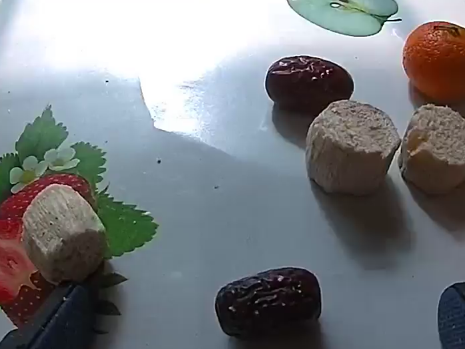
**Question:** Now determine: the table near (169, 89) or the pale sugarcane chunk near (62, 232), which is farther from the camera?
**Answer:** table

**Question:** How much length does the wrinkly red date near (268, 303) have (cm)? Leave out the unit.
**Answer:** 2.7

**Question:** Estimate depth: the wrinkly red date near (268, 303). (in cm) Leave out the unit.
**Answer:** 9.6

